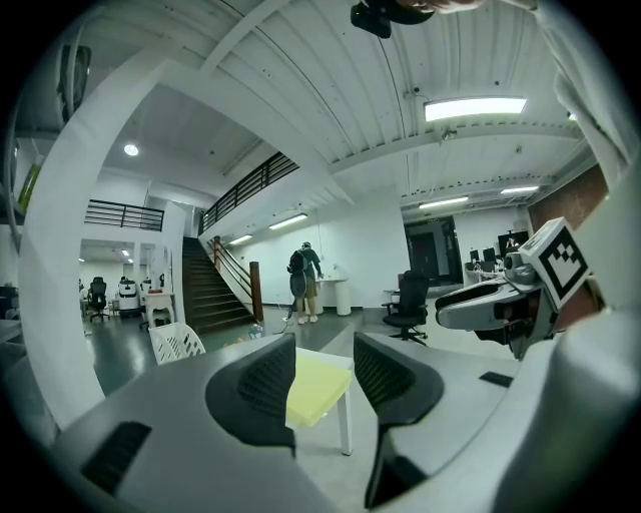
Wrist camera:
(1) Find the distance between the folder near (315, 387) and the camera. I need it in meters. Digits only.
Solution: 0.407
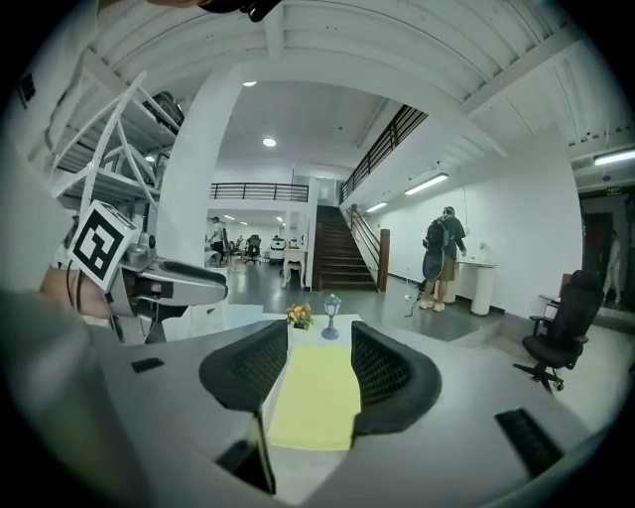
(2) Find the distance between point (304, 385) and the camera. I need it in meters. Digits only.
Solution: 0.304
